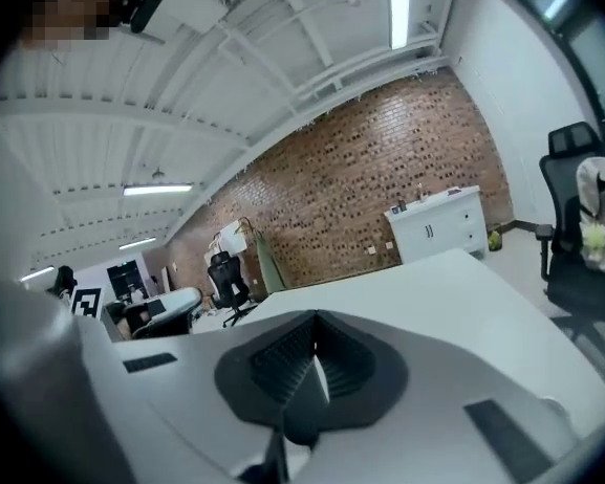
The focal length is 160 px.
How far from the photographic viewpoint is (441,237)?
122.6 centimetres

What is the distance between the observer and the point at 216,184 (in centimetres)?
303.6

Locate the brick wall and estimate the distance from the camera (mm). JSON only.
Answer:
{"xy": [395, 184], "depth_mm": 1698}

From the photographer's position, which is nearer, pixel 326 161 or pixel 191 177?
pixel 326 161

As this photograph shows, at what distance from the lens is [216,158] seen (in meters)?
2.636

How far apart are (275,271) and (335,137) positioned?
209.6cm

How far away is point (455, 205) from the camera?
3.603 feet

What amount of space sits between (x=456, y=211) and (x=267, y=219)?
2.591m

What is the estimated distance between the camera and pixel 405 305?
0.304m

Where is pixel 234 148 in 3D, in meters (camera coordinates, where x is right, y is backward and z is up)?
(-1.281, -2.542, 1.707)

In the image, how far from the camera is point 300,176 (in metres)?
2.232

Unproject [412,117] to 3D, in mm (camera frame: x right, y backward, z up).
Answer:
(1350, -1369, 1542)

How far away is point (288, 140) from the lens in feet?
7.122

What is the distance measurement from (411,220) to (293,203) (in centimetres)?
165.1

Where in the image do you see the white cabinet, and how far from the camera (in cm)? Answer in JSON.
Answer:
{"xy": [437, 226], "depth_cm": 122.6}

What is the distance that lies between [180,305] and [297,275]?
8.364ft

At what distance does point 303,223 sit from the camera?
2.391 m

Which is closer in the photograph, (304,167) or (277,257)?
(304,167)

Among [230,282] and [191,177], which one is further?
[191,177]
